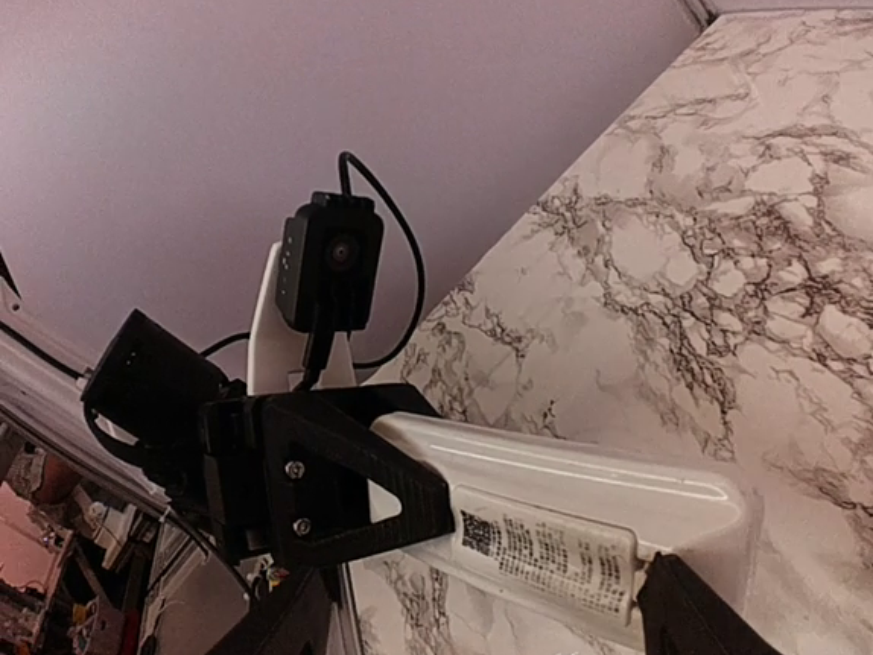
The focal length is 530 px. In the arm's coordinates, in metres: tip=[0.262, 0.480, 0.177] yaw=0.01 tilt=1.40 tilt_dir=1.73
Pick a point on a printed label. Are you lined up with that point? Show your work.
Printed label: pixel (580, 560)
Where the gripper would land if lowered vertically: (573, 622)
Gap right in the image ≈ 0.010 m
Gap up in the image ≈ 0.010 m
Image right, in the arm's axes = (cos(yaw), sin(yaw)) = (cos(0.01), sin(0.01)) = (1.000, 0.010)
Image up, in the arm's axes = (-sin(yaw), cos(yaw)) = (-0.010, 1.000)
Move = gap right × image right + gap up × image up = 0.010 × (1.000, 0.010) + 0.010 × (-0.010, 1.000) = (0.010, 0.010) m
Goal = tip + move = (0.262, 0.480) + (0.010, 0.010) = (0.272, 0.490) m
Distance to move = √(0.010² + 0.010²) = 0.014 m
Lined up (within 0.02 m)? 0.014 < 0.02, so yes
